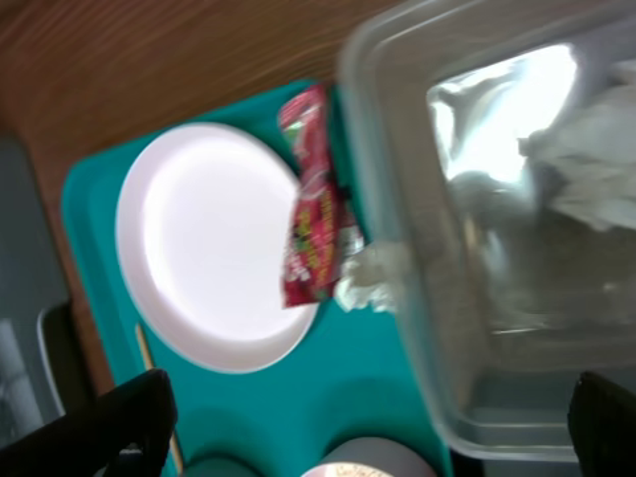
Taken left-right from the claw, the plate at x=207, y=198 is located 12.4 centimeters left.
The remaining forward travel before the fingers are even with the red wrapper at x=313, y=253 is 15.9 centimeters.
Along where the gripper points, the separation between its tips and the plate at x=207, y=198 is 23.3 centimeters.
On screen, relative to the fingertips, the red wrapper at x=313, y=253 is higher.
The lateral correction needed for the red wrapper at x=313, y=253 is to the left.
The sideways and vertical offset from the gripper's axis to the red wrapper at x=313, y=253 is 3.5 centimeters left and 4.5 centimeters down.
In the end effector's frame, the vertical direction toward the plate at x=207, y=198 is down.
